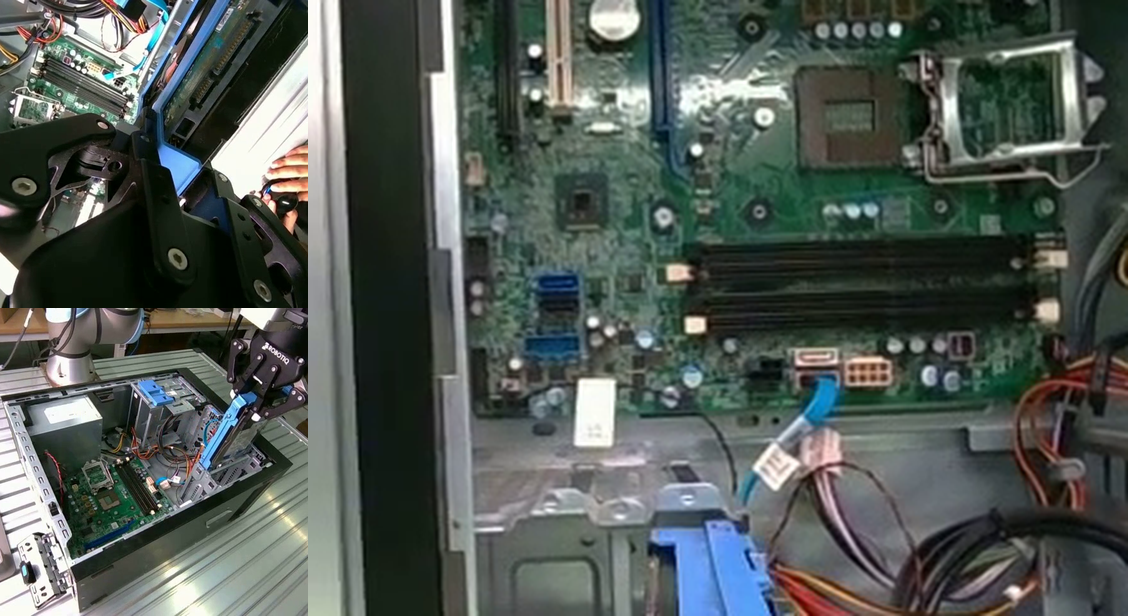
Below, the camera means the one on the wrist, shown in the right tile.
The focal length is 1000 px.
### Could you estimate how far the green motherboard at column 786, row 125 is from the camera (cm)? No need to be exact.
41 cm

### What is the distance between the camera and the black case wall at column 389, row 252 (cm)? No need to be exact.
24 cm

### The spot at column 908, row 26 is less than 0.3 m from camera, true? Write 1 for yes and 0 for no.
0

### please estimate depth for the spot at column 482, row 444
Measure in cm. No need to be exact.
39 cm

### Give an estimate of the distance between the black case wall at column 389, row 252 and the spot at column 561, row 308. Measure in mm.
155 mm

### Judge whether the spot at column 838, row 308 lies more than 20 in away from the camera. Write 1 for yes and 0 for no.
0

